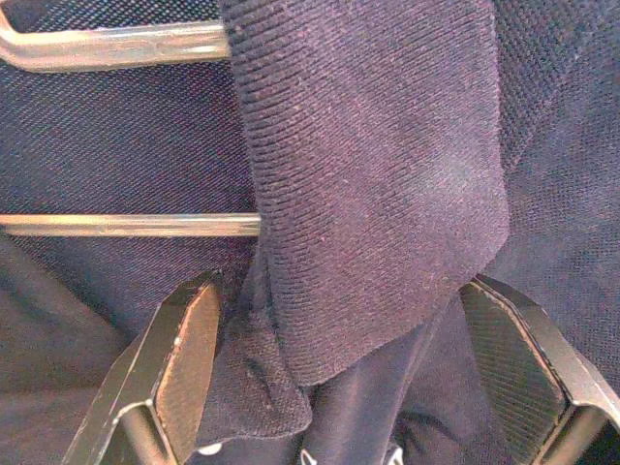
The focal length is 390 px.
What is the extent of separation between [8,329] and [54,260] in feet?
0.100

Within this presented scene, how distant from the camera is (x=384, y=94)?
7.3 cm

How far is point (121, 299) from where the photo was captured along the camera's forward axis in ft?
0.396

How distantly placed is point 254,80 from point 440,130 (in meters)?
0.043

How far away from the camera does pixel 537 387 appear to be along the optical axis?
71 mm

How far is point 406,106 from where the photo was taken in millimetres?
76

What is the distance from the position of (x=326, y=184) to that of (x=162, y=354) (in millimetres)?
43

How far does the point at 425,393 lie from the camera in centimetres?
13.2

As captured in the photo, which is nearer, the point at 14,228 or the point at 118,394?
the point at 118,394

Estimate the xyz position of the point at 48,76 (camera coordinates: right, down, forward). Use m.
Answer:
(-0.061, -0.035, 0.091)

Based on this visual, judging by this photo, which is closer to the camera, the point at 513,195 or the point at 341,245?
the point at 341,245

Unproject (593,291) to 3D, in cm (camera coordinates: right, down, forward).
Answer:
(7.9, 1.8, 10.9)

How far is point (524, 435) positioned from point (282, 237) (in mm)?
59

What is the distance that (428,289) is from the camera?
0.095 metres

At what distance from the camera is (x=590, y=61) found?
0.085 meters

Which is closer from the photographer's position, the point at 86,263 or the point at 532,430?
the point at 532,430

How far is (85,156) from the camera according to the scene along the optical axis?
0.103 metres

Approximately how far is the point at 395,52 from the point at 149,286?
91 mm

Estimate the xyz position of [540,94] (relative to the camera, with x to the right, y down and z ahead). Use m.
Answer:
(0.051, -0.029, 0.086)

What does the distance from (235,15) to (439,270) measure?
6.8cm

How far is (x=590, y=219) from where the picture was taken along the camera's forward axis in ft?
0.315
